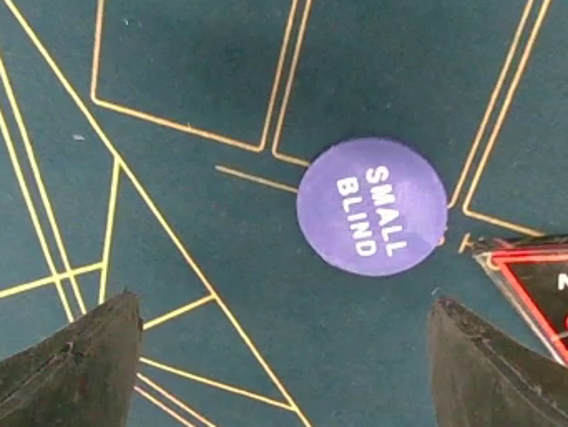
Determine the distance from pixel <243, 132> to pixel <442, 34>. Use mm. About 68 millimeters apart.
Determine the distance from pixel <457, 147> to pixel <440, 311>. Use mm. About 77 millimeters apart.
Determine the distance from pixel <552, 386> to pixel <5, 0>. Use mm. About 196 millimeters apart.
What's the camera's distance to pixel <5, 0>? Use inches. Around 8.2 inches.
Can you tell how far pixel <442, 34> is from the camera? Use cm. That's 18.4 centimeters.
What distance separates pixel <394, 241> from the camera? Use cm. The depth is 21.2 centimeters.
